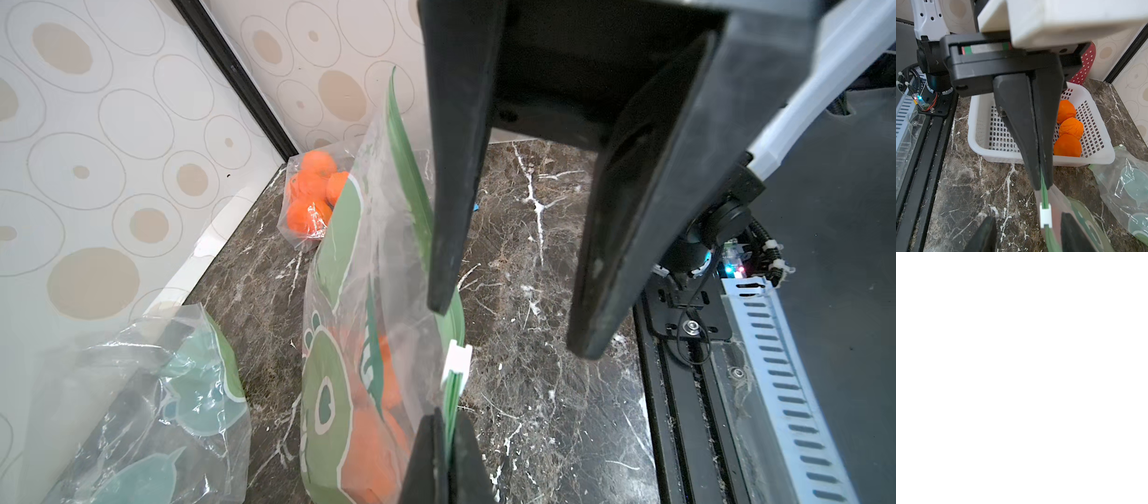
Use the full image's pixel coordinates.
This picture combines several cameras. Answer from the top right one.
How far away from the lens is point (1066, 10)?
1.68 inches

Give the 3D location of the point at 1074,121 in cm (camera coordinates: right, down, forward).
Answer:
(15.4, -1.2, 46.1)

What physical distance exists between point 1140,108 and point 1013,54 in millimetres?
799

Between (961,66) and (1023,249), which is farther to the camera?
(1023,249)

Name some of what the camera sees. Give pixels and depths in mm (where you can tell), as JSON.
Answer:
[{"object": "zip-top bag", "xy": [1087, 212]}, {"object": "white slider", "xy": [1045, 215], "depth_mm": 108}]

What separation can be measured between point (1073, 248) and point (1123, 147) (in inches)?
23.64

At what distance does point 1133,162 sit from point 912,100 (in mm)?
629

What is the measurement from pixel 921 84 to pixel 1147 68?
2.856 ft

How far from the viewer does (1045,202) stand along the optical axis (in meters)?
0.111

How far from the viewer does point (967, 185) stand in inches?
14.05

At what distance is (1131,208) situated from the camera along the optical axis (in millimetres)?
378

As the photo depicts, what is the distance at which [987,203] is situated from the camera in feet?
1.132

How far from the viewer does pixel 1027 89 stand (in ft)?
0.331

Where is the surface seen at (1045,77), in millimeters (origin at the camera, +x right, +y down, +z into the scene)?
(15, -29, 103)

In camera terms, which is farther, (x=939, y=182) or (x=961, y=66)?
(x=939, y=182)

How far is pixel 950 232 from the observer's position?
0.302 m

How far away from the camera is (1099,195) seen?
0.430 metres
